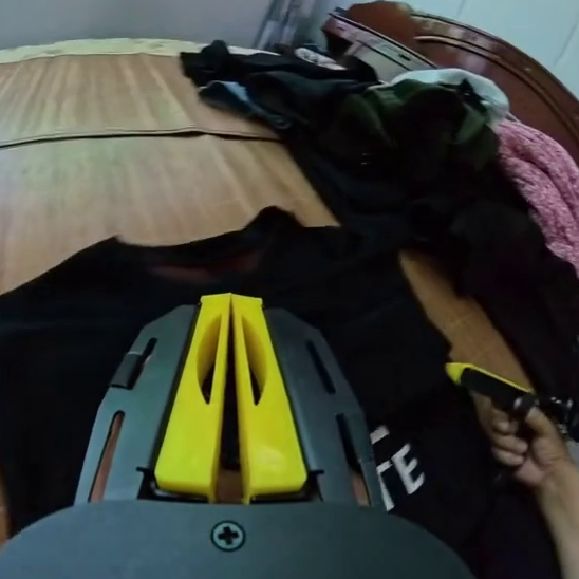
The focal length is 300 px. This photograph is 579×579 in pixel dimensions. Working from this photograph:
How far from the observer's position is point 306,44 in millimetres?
1988

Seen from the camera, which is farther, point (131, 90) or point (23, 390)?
point (131, 90)

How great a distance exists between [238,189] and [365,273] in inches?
10.85

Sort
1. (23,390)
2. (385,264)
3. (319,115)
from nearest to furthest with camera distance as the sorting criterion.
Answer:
(23,390) < (385,264) < (319,115)

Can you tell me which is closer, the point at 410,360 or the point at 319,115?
the point at 410,360

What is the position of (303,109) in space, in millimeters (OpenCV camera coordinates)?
(55, -482, 727)

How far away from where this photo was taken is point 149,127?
22.09 inches

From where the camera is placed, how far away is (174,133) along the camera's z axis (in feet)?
1.900

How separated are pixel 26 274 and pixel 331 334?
413mm

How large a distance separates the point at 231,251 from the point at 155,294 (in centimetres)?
13.4

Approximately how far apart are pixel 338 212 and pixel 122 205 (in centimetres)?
42.1

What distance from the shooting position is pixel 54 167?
39.2cm

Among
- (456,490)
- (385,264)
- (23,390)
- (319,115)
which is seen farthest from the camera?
(319,115)

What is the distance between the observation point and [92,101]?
22.07 inches

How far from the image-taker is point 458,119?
57.8 cm

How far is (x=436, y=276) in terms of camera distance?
0.659m

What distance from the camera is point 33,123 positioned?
437mm

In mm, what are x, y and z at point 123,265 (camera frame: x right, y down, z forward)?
(-202, -32, 325)

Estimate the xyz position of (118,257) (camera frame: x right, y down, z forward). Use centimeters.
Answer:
(-21.0, -4.3, 32.8)

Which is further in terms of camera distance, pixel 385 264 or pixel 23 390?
pixel 385 264

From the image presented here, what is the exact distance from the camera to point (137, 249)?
349 mm

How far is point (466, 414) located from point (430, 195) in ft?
1.494

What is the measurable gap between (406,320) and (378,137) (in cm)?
46.8
